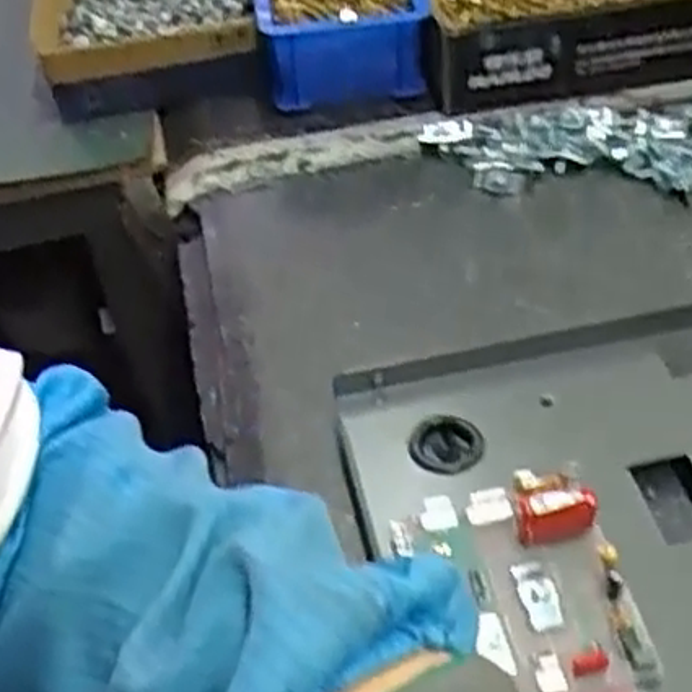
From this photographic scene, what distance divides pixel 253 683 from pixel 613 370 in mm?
242

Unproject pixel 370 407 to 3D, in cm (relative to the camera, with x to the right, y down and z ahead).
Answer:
(1.0, 2.5, 42.1)

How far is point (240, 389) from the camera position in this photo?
0.455m

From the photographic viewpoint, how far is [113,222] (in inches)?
24.14

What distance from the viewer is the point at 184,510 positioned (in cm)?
28.9

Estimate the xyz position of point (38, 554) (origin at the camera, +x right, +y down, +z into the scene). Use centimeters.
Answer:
(-8.9, 6.1, 30.3)

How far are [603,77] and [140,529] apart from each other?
1.268ft

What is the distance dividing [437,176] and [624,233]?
0.103 metres

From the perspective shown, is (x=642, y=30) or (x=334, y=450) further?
(x=642, y=30)

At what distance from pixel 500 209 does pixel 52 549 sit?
31.2cm

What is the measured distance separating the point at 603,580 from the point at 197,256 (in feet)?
0.985

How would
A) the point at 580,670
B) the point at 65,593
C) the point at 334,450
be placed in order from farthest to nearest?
the point at 334,450 > the point at 580,670 > the point at 65,593

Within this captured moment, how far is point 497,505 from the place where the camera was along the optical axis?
369 millimetres

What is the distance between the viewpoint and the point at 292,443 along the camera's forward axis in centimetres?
43.3

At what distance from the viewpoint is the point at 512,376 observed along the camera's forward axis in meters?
0.427

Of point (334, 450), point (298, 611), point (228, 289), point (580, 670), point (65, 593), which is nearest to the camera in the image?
point (298, 611)

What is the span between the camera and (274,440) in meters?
0.437

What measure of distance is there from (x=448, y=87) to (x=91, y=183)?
210 mm

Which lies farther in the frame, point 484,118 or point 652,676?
point 484,118

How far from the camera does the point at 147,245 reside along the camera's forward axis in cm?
59.7

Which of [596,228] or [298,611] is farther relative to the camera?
[596,228]

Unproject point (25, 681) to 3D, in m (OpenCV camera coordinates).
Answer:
(-0.093, 0.097, 0.299)

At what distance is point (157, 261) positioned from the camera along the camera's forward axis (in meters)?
0.596
